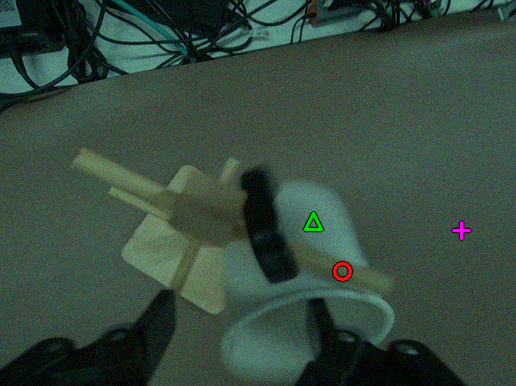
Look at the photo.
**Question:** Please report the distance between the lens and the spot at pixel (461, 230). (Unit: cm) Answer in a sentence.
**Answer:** From the look of it, the spot at pixel (461, 230) is 53.9 cm from the camera.

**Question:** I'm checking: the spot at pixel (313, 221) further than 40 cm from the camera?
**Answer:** no

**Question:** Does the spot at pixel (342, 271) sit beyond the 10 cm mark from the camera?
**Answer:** yes

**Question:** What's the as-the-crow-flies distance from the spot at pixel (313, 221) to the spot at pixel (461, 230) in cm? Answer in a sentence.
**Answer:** The 3D distance between the spot at pixel (313, 221) and the spot at pixel (461, 230) comes to 48.6 cm.

